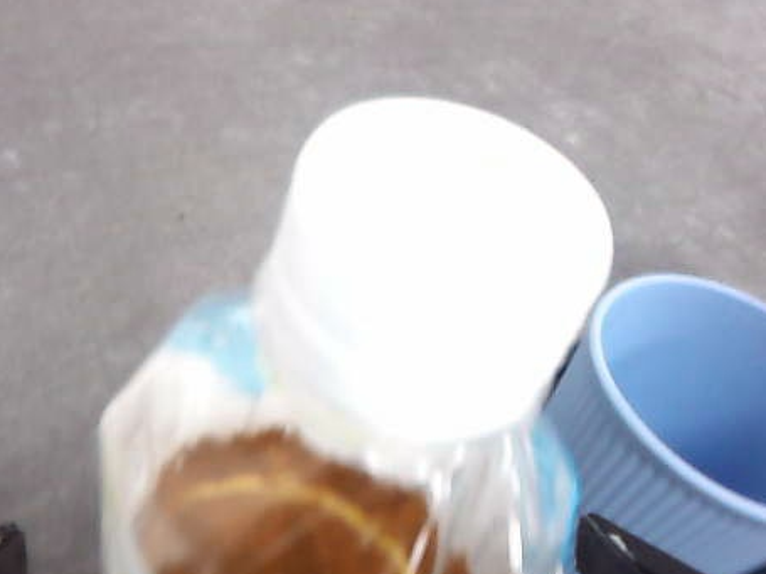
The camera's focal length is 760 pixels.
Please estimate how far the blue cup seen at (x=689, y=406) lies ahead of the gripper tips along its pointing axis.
12.9 centimetres
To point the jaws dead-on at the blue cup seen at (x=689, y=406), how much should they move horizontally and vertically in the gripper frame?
right by 12.7 centimetres, then down by 3.4 centimetres
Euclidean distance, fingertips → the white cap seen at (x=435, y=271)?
7.3 centimetres
